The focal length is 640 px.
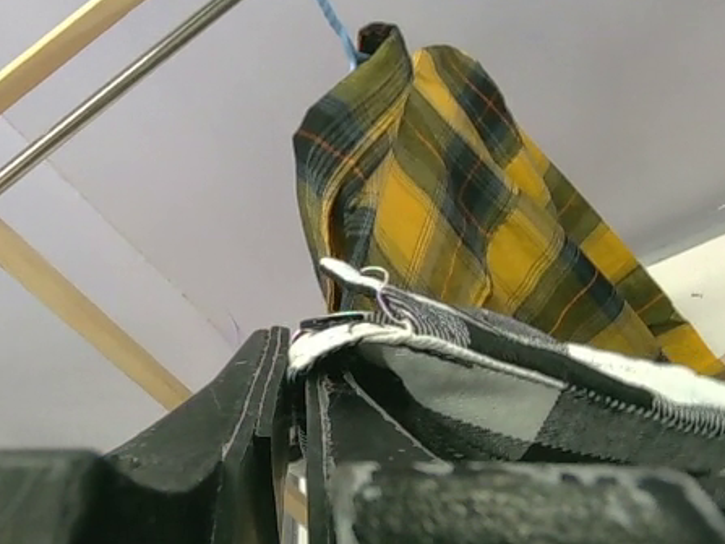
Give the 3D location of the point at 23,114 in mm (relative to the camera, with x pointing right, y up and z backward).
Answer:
(-365, 170, -656)

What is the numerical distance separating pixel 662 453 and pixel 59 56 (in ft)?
0.981

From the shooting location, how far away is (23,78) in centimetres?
29.1

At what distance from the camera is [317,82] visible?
66.8 cm

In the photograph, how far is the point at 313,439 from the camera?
0.083 m

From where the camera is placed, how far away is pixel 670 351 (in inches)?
24.12

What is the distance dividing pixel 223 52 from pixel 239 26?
3.2 cm

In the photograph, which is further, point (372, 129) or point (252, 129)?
point (252, 129)

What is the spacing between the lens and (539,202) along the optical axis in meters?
0.482

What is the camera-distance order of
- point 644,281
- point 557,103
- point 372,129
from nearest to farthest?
point 372,129 < point 644,281 < point 557,103

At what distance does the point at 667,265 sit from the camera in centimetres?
78.2

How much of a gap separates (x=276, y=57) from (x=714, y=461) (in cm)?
60.0

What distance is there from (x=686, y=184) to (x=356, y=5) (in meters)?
0.449

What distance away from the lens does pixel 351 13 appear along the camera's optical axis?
0.628 m

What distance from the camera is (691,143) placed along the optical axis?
744 millimetres

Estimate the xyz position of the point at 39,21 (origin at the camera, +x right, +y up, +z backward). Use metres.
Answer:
(-0.323, 0.250, -0.608)

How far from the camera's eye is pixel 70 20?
293 millimetres

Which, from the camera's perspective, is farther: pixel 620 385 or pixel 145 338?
pixel 145 338

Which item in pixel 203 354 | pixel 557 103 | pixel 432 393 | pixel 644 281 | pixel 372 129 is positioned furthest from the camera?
pixel 203 354

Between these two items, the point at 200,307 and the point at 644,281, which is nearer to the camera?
the point at 644,281

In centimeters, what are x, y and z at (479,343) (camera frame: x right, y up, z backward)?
(2.2, -1.4, -12.6)

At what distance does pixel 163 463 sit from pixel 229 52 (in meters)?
0.633

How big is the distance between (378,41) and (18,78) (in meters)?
0.193
